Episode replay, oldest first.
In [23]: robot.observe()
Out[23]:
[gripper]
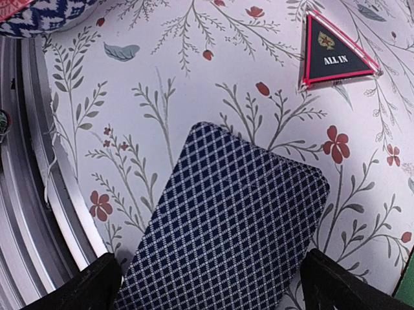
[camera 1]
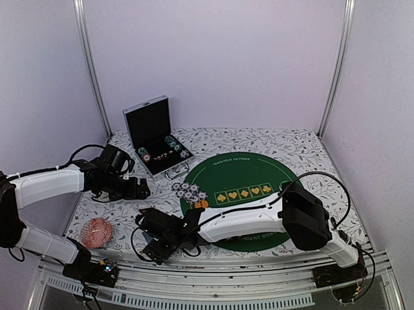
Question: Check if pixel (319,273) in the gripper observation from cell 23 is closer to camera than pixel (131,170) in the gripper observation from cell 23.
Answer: yes

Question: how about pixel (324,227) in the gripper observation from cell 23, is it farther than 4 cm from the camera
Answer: yes

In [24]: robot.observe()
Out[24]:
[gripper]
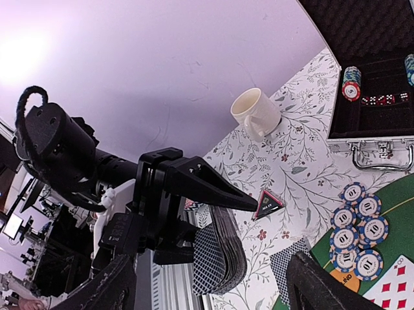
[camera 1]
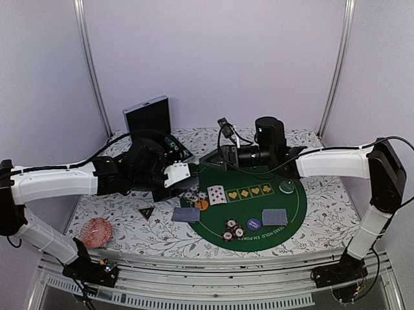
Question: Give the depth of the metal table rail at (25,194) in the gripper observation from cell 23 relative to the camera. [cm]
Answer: The metal table rail at (25,194) in the gripper observation from cell 23 lies at roughly 10.6 cm from the camera.

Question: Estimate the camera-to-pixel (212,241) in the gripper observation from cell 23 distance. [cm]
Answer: The distance between the lens and pixel (212,241) in the gripper observation from cell 23 is 8.7 cm.

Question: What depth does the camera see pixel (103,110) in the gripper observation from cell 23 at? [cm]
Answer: Pixel (103,110) in the gripper observation from cell 23 is at a depth of 11.1 cm.

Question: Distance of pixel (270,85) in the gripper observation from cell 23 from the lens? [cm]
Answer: In camera coordinates, pixel (270,85) in the gripper observation from cell 23 has a depth of 11.2 cm.

